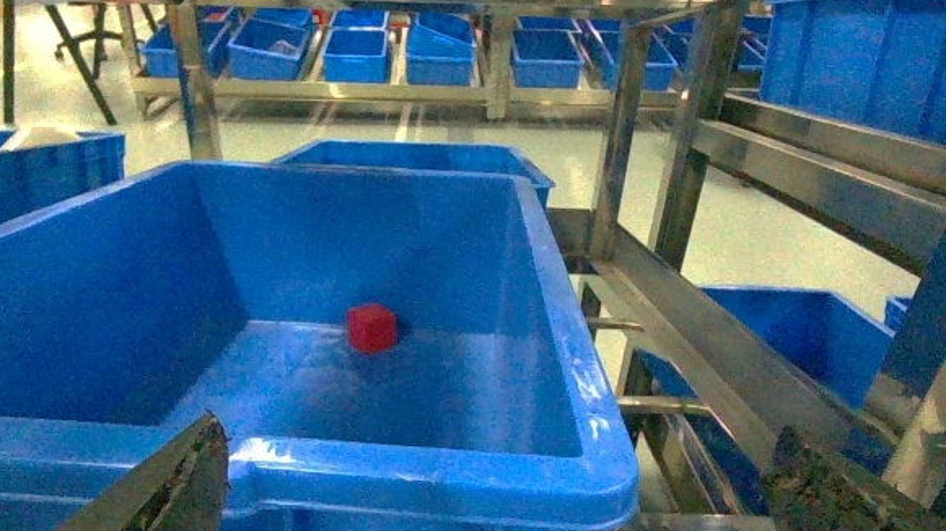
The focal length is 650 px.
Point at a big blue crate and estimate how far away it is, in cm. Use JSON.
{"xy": [422, 484], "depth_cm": 19.3}
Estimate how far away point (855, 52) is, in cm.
81.4
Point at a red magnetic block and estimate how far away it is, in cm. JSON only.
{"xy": [372, 321], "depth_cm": 63.3}
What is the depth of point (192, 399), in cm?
54.9
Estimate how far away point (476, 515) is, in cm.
19.5
